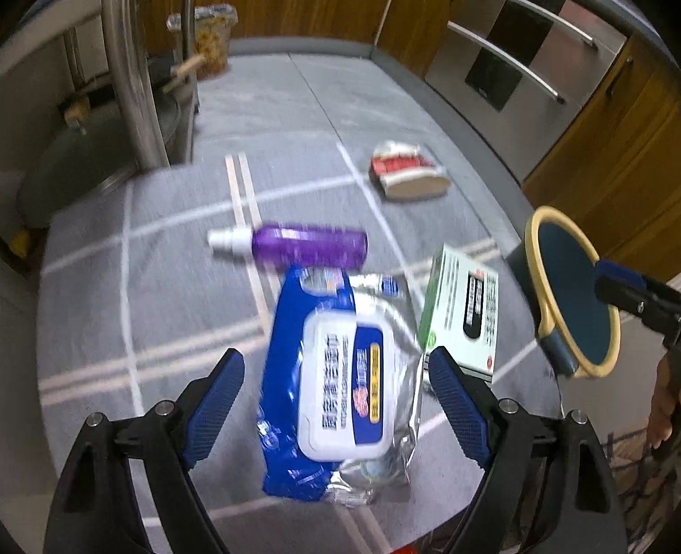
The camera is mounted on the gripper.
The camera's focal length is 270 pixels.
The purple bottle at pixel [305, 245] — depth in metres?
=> ~0.203 m
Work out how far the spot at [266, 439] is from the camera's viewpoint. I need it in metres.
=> ~0.149 m
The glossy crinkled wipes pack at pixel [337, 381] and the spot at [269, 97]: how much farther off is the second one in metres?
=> ~0.577 m
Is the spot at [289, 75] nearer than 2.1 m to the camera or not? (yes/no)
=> Yes
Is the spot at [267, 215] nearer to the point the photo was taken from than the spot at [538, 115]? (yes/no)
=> Yes
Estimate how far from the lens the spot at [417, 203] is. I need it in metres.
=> ~0.285 m
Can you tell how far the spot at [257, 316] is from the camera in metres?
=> ~0.196 m
